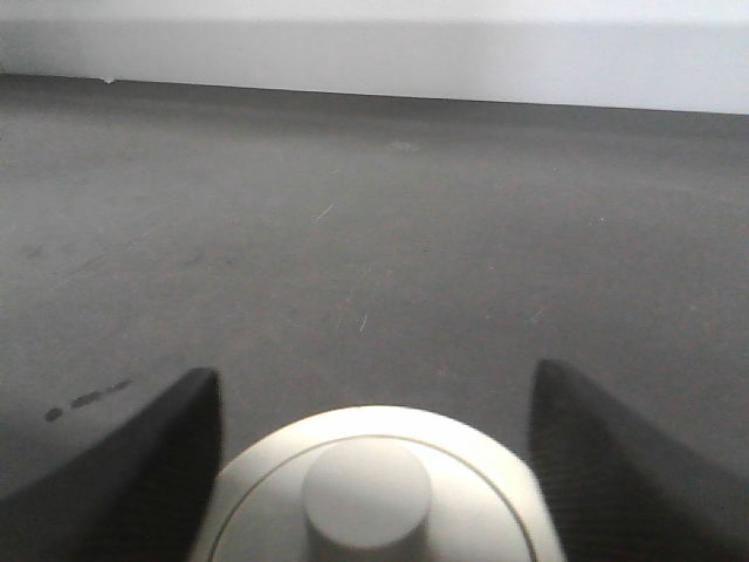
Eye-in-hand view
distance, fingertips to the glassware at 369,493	2.7 cm
